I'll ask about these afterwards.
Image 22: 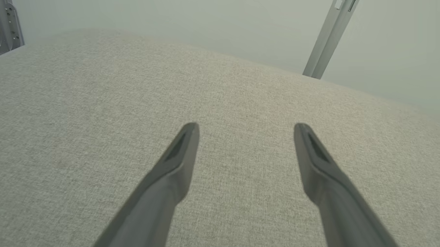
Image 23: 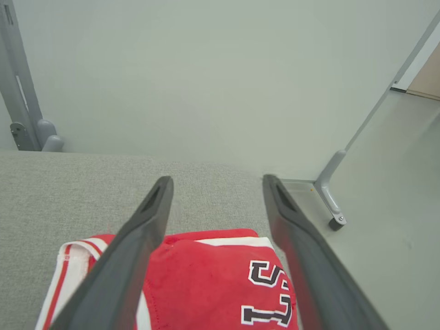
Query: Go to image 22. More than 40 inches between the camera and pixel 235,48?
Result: No
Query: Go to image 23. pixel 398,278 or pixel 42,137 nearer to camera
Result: Pixel 42,137
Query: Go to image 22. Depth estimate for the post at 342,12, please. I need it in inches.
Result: About 25.1 inches
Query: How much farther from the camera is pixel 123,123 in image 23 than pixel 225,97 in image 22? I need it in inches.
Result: 11.6 inches
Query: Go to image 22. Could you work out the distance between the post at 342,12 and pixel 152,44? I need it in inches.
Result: About 21.6 inches
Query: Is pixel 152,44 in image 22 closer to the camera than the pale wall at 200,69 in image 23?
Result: Yes
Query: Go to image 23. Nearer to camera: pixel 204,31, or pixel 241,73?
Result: Pixel 204,31
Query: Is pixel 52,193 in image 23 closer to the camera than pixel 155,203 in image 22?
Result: No
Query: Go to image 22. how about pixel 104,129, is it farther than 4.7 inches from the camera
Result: Yes
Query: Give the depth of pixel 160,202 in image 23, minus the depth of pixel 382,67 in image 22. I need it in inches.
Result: -25.1 inches
